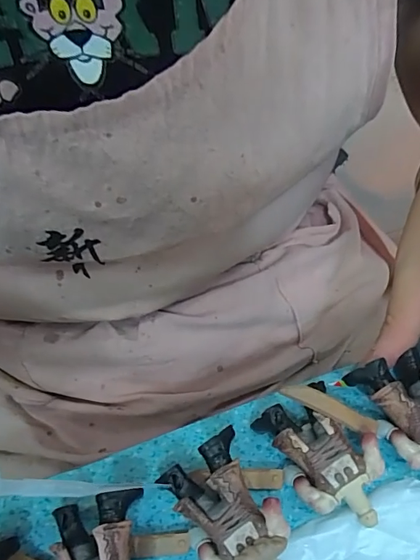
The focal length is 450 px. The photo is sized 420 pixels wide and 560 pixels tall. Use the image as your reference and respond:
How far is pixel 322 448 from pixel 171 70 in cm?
15.1

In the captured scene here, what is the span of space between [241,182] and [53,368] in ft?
0.60

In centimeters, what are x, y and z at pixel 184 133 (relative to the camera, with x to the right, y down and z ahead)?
(-1.0, -5.3, 19.6)

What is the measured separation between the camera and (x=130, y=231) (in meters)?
0.22

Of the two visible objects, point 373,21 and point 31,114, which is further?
point 373,21

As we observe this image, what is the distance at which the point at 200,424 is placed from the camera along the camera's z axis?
0.20m

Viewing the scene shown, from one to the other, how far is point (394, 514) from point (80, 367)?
0.719 feet

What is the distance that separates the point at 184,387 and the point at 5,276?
0.13m

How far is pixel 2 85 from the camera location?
0.569 feet

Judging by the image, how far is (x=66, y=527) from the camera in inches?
5.96

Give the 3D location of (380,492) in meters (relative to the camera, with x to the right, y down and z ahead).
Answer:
(0.070, 0.087, 0.164)

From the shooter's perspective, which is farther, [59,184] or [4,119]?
[59,184]

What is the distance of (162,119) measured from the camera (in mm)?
191

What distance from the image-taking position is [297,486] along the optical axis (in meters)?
0.16

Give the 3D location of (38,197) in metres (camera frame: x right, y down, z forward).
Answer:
(-0.070, -0.030, 0.199)

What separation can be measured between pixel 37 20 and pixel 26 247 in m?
0.09

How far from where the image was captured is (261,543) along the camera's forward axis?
13.9 cm

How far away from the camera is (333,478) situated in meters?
0.16

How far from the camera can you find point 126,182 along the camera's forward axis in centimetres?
20.0

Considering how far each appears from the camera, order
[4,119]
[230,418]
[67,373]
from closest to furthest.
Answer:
[4,119], [230,418], [67,373]

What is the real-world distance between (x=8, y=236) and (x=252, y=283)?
0.15m

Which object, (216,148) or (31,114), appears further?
(216,148)

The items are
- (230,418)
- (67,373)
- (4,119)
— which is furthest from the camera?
(67,373)
